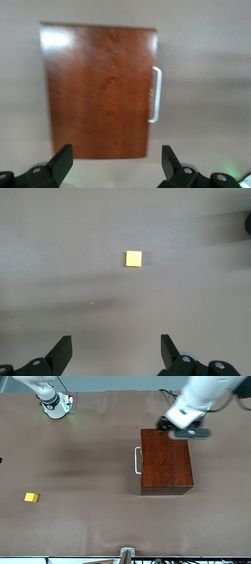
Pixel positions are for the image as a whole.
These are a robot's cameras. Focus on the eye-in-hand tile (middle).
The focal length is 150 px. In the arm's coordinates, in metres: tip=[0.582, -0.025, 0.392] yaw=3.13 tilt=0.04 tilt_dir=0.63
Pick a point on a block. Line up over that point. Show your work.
Block: pixel (133, 259)
Going straight down, the gripper lands at: (126, 283)
Error right in the picture ≈ 0.027 m
Error up in the picture ≈ 0.087 m
Picture right, in the arm's axes = (cos(yaw), sin(yaw)) = (cos(3.13), sin(3.13)) = (-1.000, 0.012)
Picture up, in the arm's axes = (-sin(yaw), cos(yaw)) = (-0.012, -1.000)
Move = error right × picture right + error up × picture up = 0.027 × (-1.000, 0.012) + 0.087 × (-0.012, -1.000) = (-0.028, -0.087) m
New position = tip + move = (0.582, -0.025) + (-0.028, -0.087) = (0.554, -0.112) m
Distance to move = √((-0.028)² + (-0.087)²) = 0.091 m
Already lined up (within 0.02 m)? 0.091 ≥ 0.02, so no
